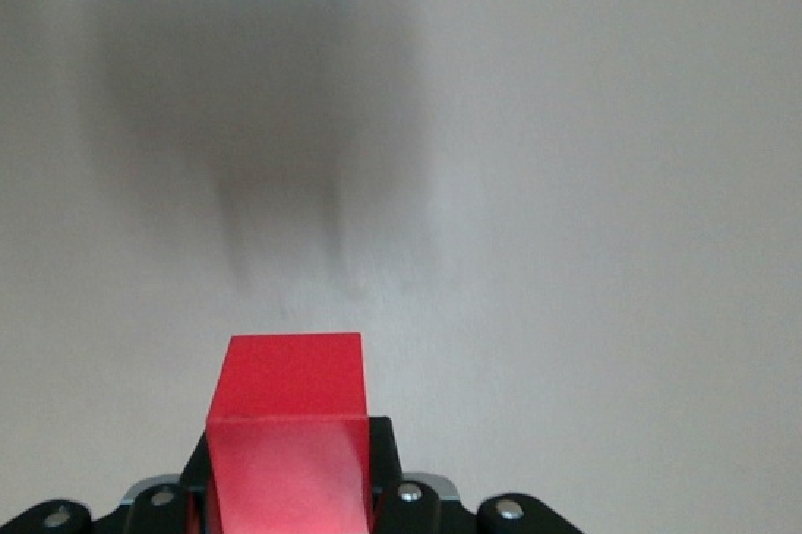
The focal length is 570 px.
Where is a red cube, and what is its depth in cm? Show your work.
Location: (286, 420)
Edge pixels: (207, 438), (367, 433)
Span in pixels = sqrt((367 - 207)^2 + (438 - 433)^2) = 160 px
Physical span ≈ 3.7 cm
Depth = focal length * physical span / span in pixels = 570 * 3.7 / 160 = 13.2 cm
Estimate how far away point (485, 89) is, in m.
0.245
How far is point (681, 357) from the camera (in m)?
0.272
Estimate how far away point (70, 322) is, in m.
0.264
